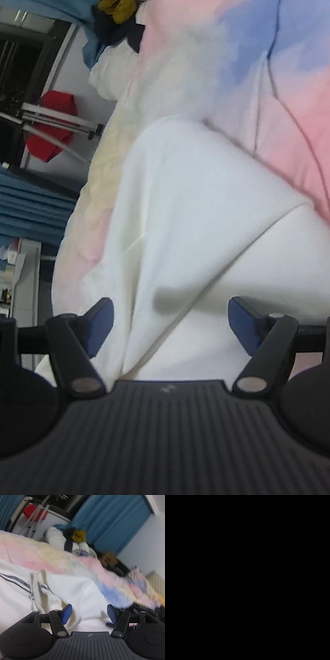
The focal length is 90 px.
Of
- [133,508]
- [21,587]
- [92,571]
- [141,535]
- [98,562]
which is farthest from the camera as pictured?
[141,535]

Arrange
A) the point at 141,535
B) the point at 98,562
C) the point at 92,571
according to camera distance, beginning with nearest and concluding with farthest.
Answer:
the point at 92,571 < the point at 98,562 < the point at 141,535

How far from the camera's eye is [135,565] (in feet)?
6.040

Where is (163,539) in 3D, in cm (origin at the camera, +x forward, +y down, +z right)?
(137.5, -88.1, 174.2)

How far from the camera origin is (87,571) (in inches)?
26.03

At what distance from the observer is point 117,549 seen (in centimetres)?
213.2

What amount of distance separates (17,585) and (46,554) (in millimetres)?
315

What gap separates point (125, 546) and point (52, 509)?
1854 mm

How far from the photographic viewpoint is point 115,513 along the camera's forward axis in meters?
1.538

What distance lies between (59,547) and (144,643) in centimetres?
118.3

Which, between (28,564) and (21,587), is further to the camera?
(28,564)

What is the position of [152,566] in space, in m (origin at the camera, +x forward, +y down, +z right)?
(1.517, -0.243, 1.406)

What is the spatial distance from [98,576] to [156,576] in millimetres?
1324

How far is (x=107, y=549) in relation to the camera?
206.8cm

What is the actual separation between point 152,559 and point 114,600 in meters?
1.648

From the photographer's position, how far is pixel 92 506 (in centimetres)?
132.9

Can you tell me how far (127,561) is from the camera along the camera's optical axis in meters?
2.014

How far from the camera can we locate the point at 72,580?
413 millimetres

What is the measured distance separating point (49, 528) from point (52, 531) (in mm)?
131

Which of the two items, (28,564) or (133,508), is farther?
(133,508)

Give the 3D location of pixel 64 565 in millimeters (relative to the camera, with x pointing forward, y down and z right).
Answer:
(568, -71, -109)

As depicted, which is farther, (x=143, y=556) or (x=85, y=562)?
(x=143, y=556)

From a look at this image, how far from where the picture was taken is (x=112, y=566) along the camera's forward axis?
1442 mm
